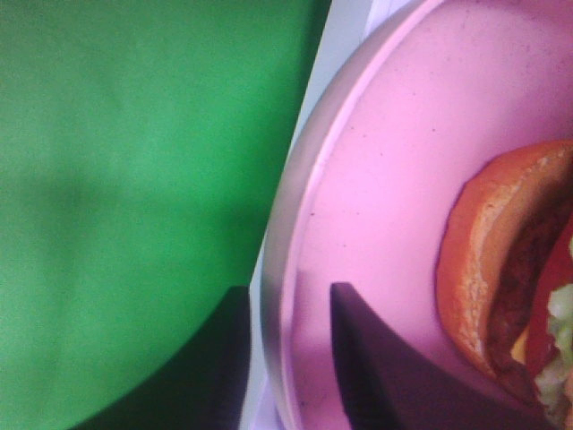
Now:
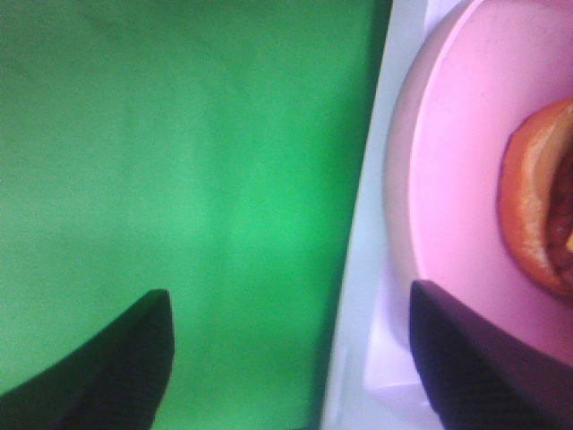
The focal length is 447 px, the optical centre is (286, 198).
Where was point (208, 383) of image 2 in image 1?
out of view
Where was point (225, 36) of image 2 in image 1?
[86, 13]
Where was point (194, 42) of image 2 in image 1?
[35, 19]
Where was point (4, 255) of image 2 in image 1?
out of view
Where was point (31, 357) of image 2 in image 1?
out of view
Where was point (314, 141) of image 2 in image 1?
[220, 166]
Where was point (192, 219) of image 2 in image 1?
[27, 265]
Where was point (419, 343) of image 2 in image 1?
on the gripper
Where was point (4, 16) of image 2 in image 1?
out of view
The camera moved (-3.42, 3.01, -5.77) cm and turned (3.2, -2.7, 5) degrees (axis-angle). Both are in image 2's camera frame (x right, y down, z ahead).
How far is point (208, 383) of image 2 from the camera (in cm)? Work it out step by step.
Same point in image 1: out of view, so can't triangulate
Depth by eye ≈ 23.3 cm
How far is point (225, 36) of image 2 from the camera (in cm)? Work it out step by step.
Same point in image 1: (86, 13)
Lens distortion: small
With the camera's turn undone = (86, 13) rotated by (-3.2, 2.7, -5) degrees = (101, 61)
Shift in x = 101 − 225 = -124 px
Pixels from centre = 101 − 286 = -185 px
Depth = (focal length × move right − pixels from centre × move ahead) / shift = (447 × (-3.42) − (-185) × (-5.77)) / (-124) = (-1528.74 − 1067.45) / (-124) = -2596.19 / (-124) = 20.9 cm
